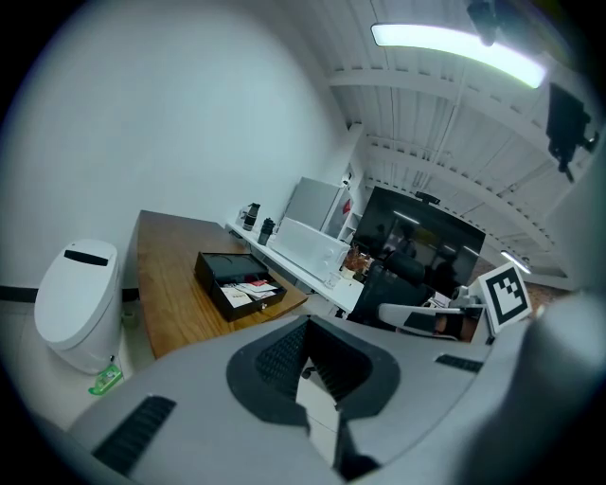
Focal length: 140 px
- So how far away from us is pixel (375, 173) in this picture? Give it in meters.
- About 3.313 meters from the camera.
- Estimate, in the real 3D scene, the distance from pixel (391, 161) to pixel (375, 173). Give it in meters.
- Roughly 1.164 meters in a straight line.
- How far into the scene is pixel (391, 161), counting from the camera? Give it in meters.
- About 2.214 meters from the camera.
- Along the viewing direction, how far away is pixel (433, 253)? Give it in meters.
- That's 1.059 meters.
